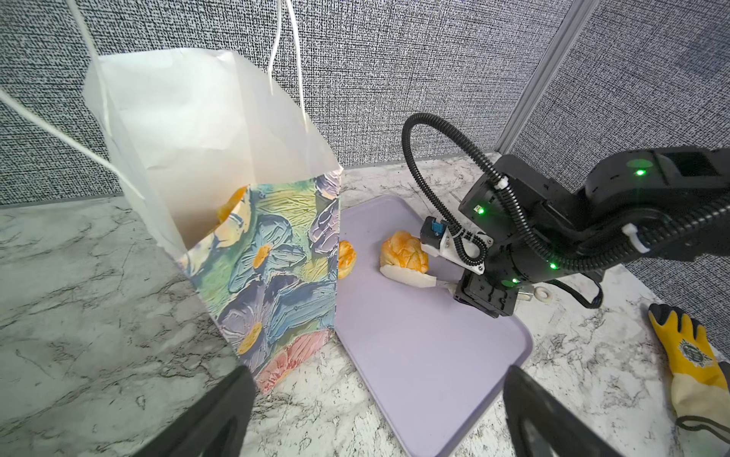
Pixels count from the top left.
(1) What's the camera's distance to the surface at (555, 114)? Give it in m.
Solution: The surface at (555, 114) sits about 0.72 m away.
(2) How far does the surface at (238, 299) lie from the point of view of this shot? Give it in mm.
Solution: I'd say 164 mm.
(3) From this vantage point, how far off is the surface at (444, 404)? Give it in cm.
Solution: 33 cm, roughly.
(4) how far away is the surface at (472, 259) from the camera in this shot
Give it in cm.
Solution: The camera is 32 cm from the surface at (472, 259).
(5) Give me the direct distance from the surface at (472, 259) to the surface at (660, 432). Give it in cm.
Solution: The distance is about 38 cm.
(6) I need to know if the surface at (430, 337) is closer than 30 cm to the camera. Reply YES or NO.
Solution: NO
